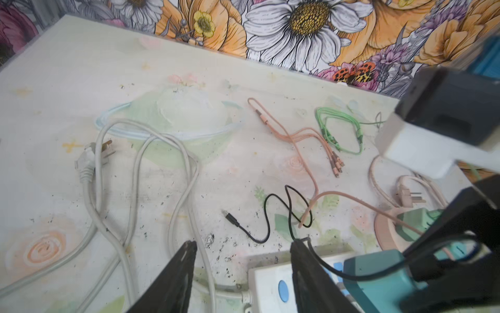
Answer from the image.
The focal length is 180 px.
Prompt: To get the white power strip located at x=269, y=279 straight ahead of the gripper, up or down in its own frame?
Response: The gripper should go down.

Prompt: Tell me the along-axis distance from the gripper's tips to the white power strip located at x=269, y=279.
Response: 6.5 cm along the approach axis.

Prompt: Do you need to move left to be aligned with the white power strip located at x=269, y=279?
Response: No

